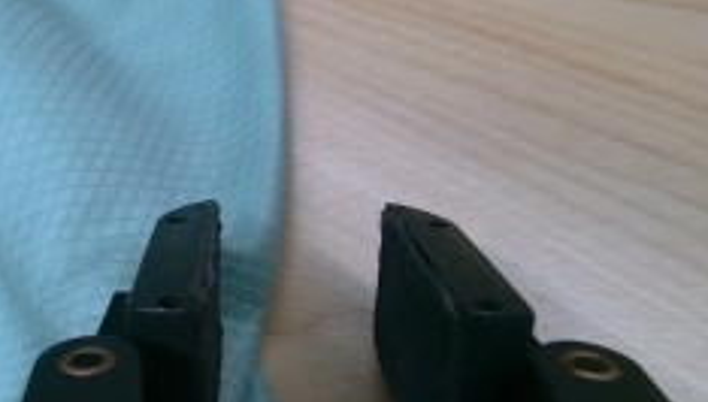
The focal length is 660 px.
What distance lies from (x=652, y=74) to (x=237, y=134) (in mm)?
81

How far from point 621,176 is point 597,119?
12 millimetres

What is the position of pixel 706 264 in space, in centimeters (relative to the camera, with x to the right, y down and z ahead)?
(5.8, 1.1, 12.0)

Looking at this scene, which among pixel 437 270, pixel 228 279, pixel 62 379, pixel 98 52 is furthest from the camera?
pixel 98 52

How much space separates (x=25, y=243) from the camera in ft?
0.339

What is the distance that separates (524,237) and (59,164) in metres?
0.083

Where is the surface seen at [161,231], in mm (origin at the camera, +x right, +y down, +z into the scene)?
(-26, 4, 88)

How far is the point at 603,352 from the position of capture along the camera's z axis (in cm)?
7.6

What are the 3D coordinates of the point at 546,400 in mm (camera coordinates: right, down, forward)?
(19, 20, 67)

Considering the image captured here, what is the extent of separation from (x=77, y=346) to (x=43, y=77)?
0.074 meters

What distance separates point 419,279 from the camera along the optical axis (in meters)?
0.083

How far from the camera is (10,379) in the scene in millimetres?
109

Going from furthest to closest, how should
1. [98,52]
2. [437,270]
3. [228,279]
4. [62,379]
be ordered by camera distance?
1. [98,52]
2. [228,279]
3. [437,270]
4. [62,379]

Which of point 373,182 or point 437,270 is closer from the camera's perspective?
point 437,270

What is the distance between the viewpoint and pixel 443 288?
0.078 metres

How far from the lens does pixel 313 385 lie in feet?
0.373

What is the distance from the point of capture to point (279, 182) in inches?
5.14

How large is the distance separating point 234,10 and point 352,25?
2.8cm

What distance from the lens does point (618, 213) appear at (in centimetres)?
12.5

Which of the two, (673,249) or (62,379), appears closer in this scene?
(62,379)

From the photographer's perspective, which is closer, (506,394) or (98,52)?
(506,394)

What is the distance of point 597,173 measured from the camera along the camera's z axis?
129mm

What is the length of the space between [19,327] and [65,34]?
2.51 inches
